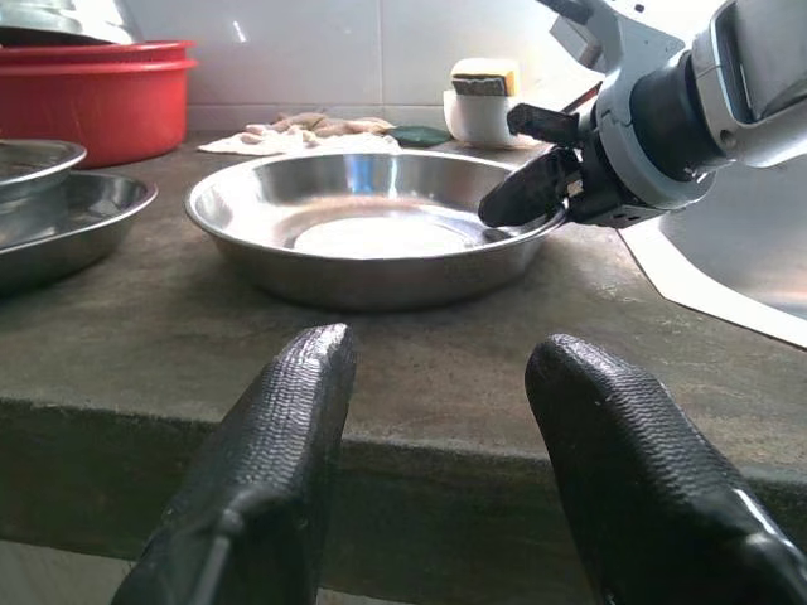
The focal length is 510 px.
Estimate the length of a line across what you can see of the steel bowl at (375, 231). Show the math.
Actual size: about 14.6 cm
Edge pixels: (212, 237), (557, 225)
Apparent size = sqrt((557 - 212)^2 + (237 - 225)^2) = 345 px
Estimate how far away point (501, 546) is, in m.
0.157
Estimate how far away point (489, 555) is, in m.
0.160
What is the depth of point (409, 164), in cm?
33.4
